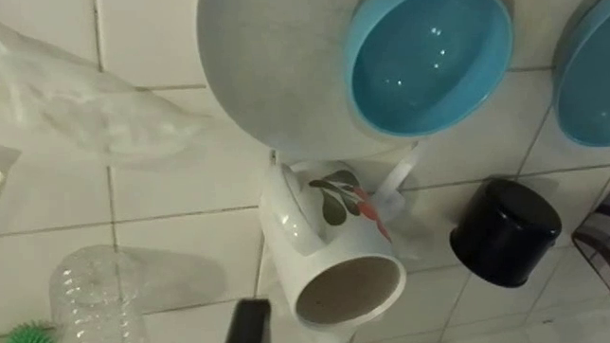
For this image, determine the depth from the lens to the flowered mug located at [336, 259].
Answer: 43 centimeters.
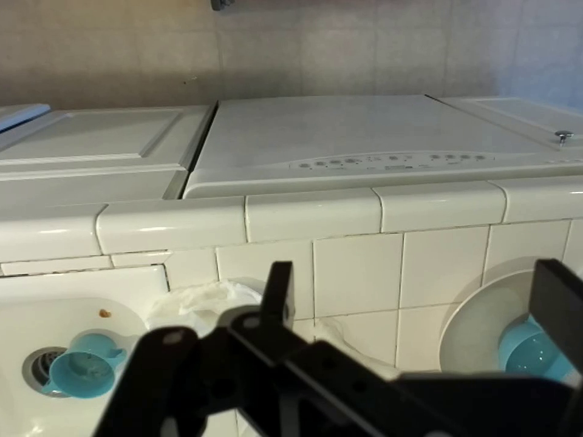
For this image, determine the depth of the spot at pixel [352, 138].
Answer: 79 centimeters.
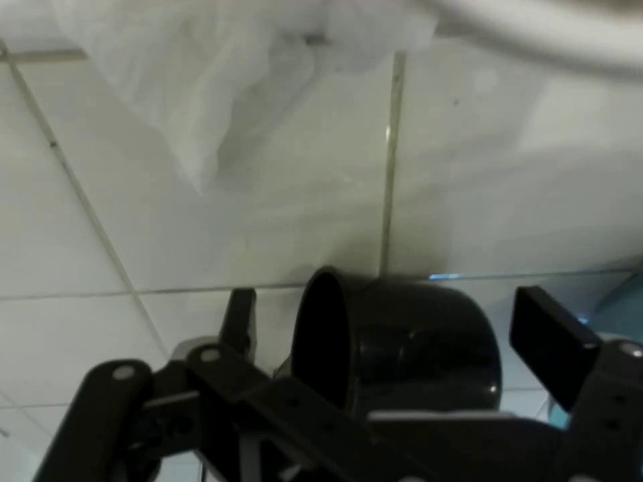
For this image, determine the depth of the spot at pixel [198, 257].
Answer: 20 centimeters.
